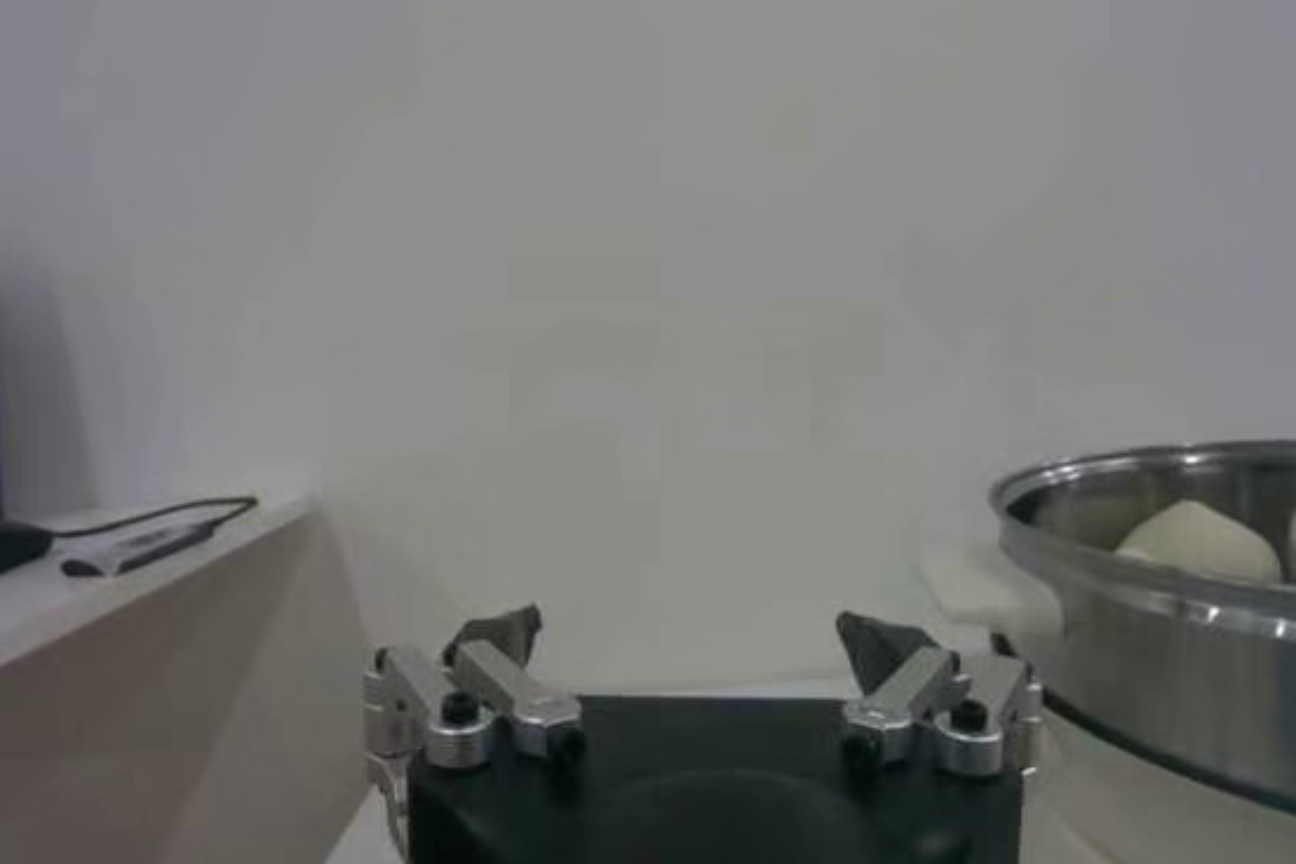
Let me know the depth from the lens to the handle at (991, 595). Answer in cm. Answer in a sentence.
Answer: The camera sees the handle at (991, 595) at a depth of 30.9 centimeters.
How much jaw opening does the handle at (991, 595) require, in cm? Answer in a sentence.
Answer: Edge to edge, the handle at (991, 595) spans 4.4 centimeters.
